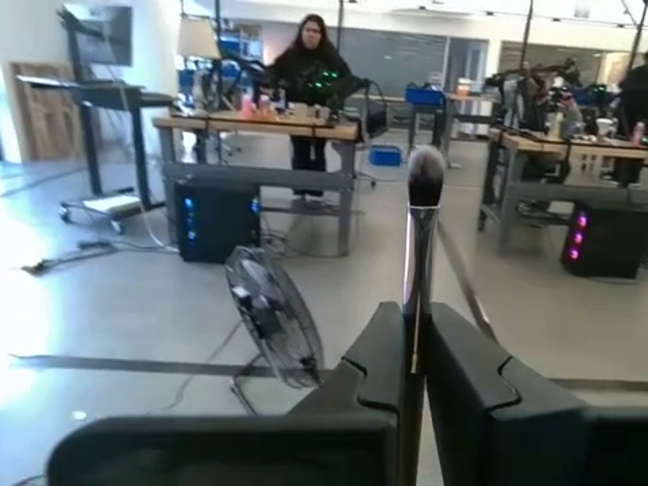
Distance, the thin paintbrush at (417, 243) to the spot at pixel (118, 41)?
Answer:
Approximately 3.33 meters.
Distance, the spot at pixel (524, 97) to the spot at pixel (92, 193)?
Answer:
Approximately 3.39 meters.
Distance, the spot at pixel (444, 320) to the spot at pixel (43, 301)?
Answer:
Approximately 2.64 meters.
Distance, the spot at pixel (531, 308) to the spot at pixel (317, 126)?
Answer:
Approximately 1.66 meters.
